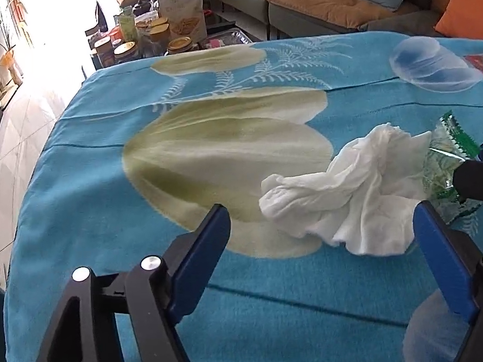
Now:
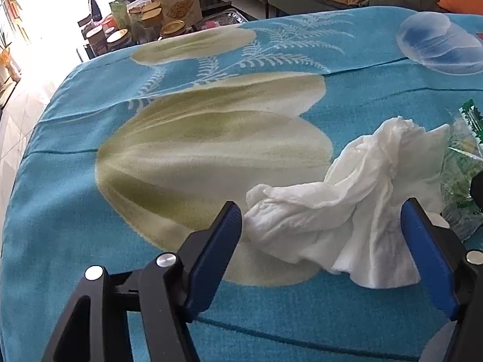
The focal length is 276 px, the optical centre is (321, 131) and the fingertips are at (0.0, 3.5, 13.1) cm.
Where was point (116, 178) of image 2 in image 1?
[145, 168]
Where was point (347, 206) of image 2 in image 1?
[345, 192]
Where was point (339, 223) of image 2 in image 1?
[339, 206]
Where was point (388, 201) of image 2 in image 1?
[377, 188]
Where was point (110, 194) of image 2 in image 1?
[138, 181]
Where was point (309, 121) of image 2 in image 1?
[313, 128]
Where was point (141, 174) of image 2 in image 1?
[169, 165]
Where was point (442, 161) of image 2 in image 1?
[424, 160]
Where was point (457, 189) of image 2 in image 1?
[437, 181]
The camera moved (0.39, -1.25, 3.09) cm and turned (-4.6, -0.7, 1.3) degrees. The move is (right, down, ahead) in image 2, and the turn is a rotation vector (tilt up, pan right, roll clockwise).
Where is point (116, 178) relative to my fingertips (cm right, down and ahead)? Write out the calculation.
Match in image 1: (145, 168)
Lens distortion: too large to triangulate
Depth ~ 12.2 cm
Right of the camera ~ -11.5 cm
Down from the camera ~ 2.7 cm
Offset = (right, down, depth) - fingertips = (-11.5, 2.7, 12.2) - (0.0, 3.5, 13.1) = (-11.5, -0.8, -0.9) cm
Between the fingers? no
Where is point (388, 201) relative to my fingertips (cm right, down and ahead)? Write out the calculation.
Match in image 1: (377, 188)
Lens distortion: small
Without the rotation = (377, 188) rotated by (4.6, 0.7, -1.3) degrees = (381, 164)
Parallax in y = 164 - 201 = -37 px
Pixels from centre = 164 - 131 = 33 px
Depth = (focal length * move down - pixels from centre * move ahead) / parallax = (276 * (-1.25) - 33 * 3.09) / (-37) = (-345 - 101.97) / (-37) = -446.97 / (-37) = 12.1 cm
Right of the camera ~ 3.1 cm
Down from the camera ~ 3.2 cm
Offset = (right, down, depth) - fingertips = (3.1, 3.2, 12.1) - (0.0, 3.5, 13.1) = (3.1, -0.3, -1.0) cm
Between the fingers? maybe
